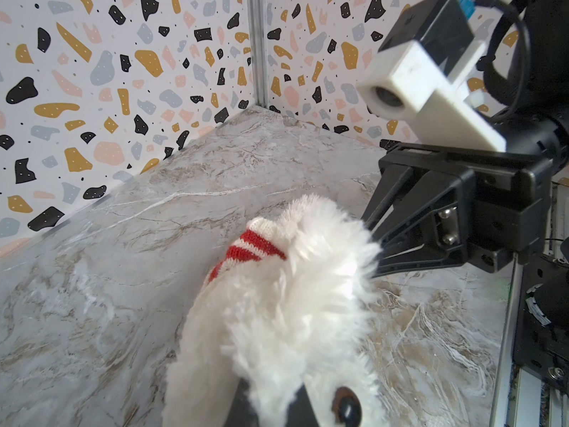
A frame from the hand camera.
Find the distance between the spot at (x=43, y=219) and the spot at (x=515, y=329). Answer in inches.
~32.5 inches
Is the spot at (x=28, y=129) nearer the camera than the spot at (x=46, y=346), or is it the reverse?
the spot at (x=46, y=346)
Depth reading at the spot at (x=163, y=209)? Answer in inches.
~19.0 inches
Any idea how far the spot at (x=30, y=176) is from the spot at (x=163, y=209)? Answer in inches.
~9.3 inches
